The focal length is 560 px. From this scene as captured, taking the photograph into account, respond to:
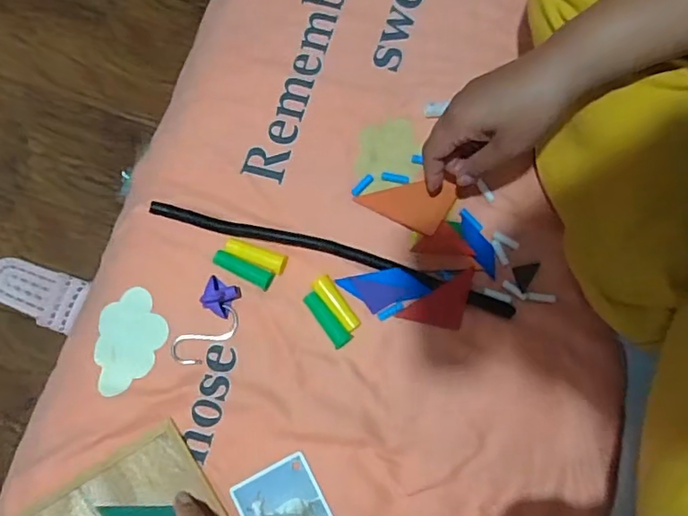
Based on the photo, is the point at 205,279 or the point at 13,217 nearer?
the point at 205,279

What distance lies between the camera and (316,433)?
49.1 centimetres

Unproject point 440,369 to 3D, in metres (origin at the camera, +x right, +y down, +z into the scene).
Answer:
(0.088, 0.102, 0.510)

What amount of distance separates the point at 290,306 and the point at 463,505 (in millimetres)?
233

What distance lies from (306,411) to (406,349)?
10.6 cm

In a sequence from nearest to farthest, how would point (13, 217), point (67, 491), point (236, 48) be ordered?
point (67, 491) < point (236, 48) < point (13, 217)

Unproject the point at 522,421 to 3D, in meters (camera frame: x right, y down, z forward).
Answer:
(0.162, 0.148, 0.504)

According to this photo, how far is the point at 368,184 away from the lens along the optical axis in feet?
1.795

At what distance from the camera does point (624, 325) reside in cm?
49.2

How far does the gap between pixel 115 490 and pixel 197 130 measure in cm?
34.2

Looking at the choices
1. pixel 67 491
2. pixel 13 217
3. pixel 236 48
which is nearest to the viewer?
pixel 67 491

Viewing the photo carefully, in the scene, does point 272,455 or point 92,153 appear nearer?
point 272,455

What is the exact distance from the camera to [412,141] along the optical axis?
22.12 inches

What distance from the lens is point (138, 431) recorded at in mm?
490

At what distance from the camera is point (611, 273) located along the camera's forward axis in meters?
0.491

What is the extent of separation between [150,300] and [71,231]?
1.870 feet

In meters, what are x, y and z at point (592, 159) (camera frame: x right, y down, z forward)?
(0.213, -0.084, 0.476)

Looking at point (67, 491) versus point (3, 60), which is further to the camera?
point (3, 60)

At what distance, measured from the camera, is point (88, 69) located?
1056 millimetres

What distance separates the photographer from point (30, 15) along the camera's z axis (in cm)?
108.7

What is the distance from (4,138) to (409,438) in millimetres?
951

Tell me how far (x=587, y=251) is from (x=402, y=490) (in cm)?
26.7

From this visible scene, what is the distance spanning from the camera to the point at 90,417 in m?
0.489
